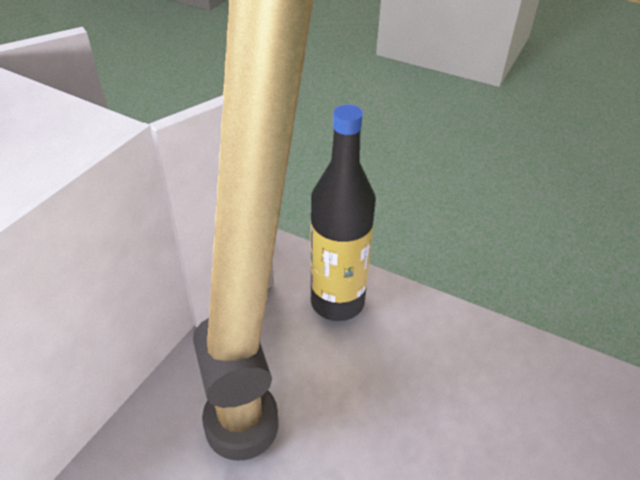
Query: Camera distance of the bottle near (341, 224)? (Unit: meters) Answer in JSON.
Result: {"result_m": 0.67}
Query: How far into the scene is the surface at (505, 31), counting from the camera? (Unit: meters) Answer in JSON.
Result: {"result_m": 2.49}
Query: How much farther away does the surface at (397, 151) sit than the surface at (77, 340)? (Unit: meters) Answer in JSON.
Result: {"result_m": 1.72}
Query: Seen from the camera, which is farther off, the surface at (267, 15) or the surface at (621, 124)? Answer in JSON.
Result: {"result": "surface at (621, 124)"}
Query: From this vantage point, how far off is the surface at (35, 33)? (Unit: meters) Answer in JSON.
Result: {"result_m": 2.96}
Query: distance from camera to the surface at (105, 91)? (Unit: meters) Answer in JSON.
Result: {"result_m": 2.58}
